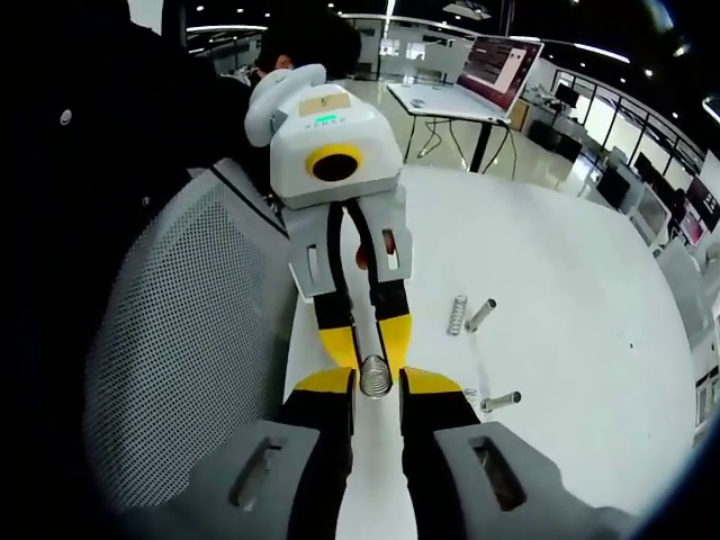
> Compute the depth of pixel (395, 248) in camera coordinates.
150 mm.
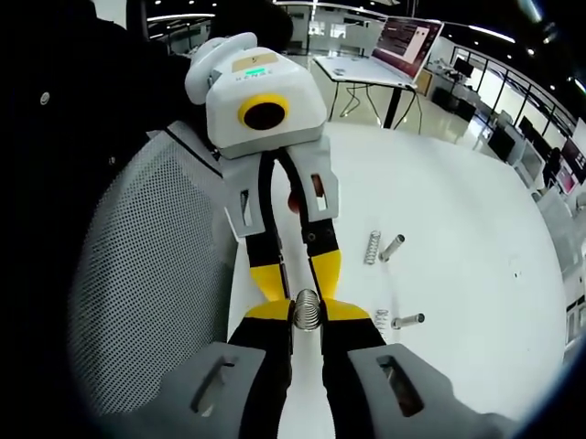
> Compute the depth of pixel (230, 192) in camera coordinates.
131 mm.
